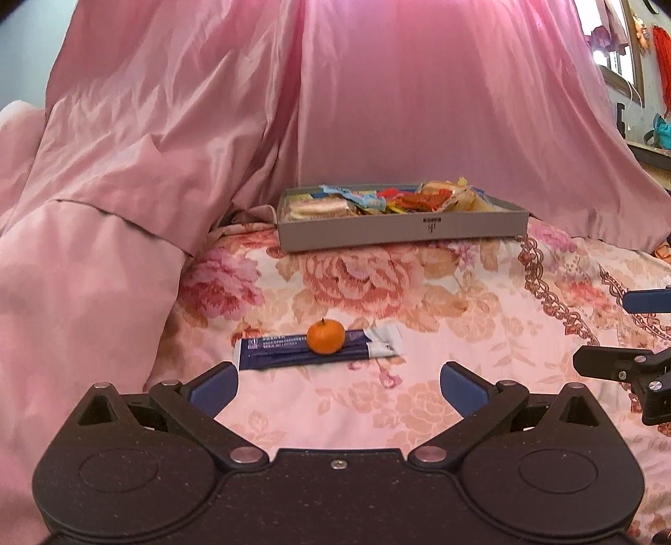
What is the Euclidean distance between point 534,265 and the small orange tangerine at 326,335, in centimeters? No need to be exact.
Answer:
33 cm.
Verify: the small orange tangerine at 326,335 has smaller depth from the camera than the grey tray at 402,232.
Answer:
Yep.
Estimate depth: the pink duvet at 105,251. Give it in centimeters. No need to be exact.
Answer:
22 cm.
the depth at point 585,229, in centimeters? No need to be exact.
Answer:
54 cm.
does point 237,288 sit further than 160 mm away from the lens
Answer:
Yep.
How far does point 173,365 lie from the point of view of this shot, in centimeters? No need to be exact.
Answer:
29 cm.
